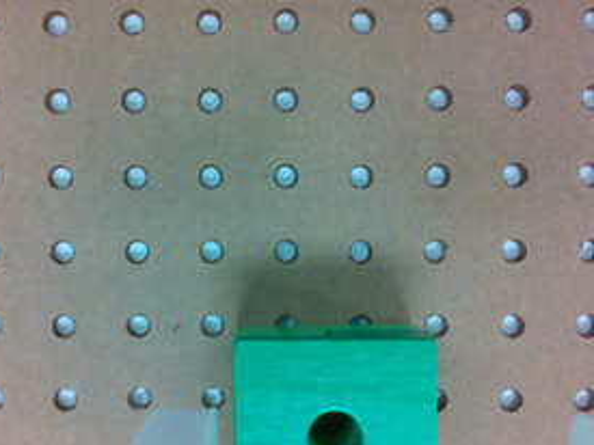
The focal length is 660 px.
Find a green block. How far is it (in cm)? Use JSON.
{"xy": [335, 430], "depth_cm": 21.6}
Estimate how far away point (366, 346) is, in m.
0.194
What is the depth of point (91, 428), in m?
0.229
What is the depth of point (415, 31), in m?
0.218
